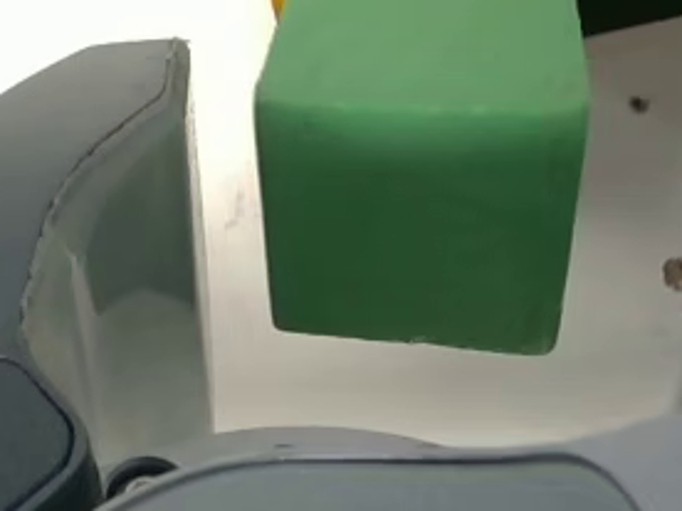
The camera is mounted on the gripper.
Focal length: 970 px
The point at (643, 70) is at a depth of 24.2 cm.
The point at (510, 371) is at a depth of 31.5 cm.
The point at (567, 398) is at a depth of 31.8 cm.
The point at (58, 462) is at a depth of 6.8 cm.
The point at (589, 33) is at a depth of 23.7 cm.
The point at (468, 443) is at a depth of 33.9 cm.
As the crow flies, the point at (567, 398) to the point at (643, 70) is 11.6 cm.
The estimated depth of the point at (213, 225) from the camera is 29.2 cm.
